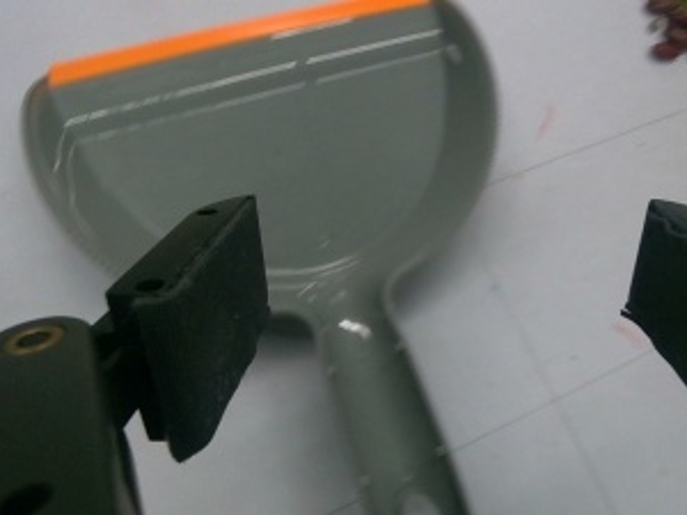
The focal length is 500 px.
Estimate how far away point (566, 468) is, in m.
0.181
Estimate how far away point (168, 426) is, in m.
0.076
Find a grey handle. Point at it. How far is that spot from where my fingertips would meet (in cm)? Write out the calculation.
Where the fingertips would meet: pixel (441, 253), depth ~ 10.8 cm
Grey handle: pixel (411, 486), depth ~ 17.4 cm
Forward = object depth - fingertip depth = 17.4 - 10.8 = 6.6 cm
Right of the fingertips ~ -0.8 cm
Down from the fingertips ~ 7.9 cm
Straight-line distance = sqrt(forward**2 + right**2 + down**2) = sqrt(6.6**2 + (-0.8)**2 + 7.9**2) = 10.3 cm
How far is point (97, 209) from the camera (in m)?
0.194
